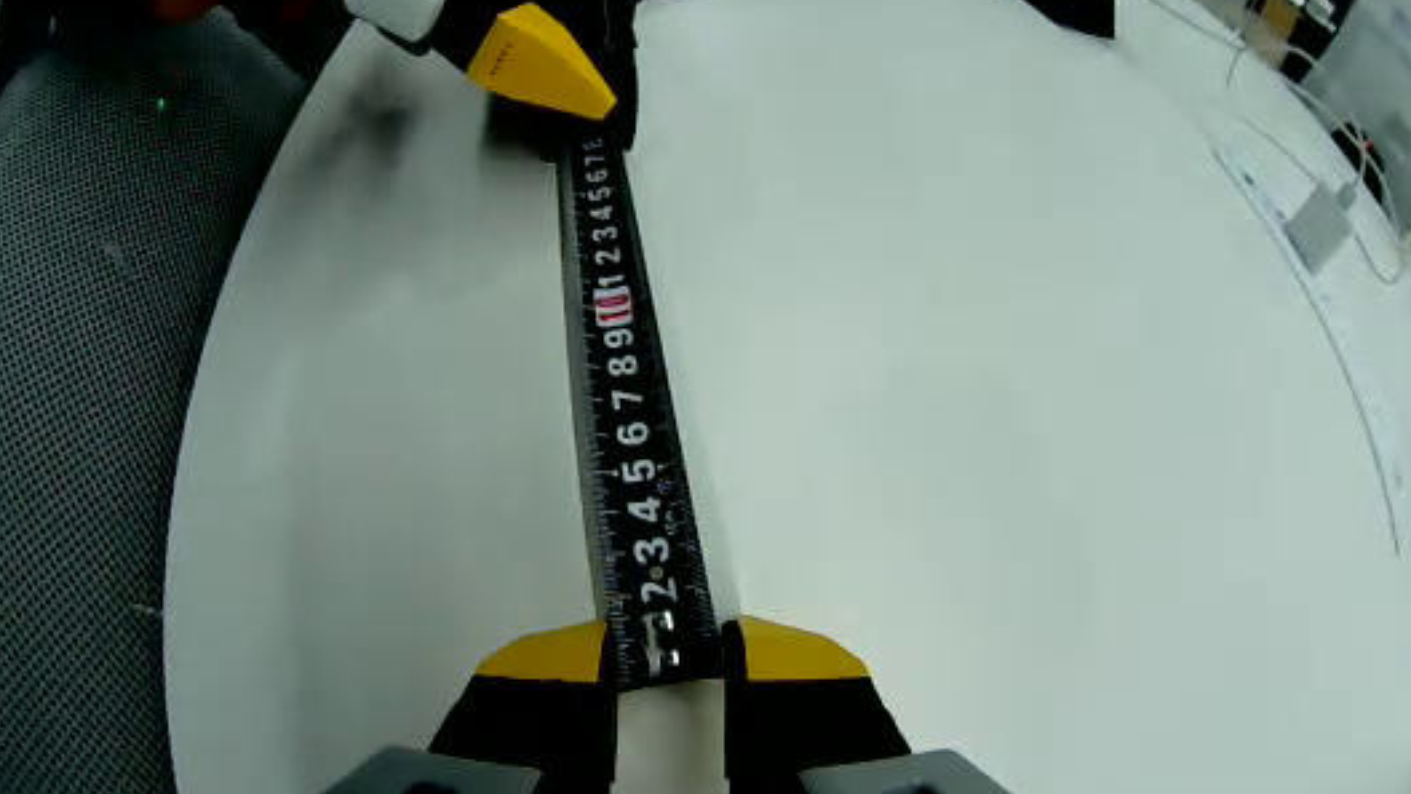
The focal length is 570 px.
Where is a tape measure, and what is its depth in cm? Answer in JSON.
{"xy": [642, 525], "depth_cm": 11.9}
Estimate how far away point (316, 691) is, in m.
0.11
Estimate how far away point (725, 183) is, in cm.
20.1
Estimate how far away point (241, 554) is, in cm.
13.3
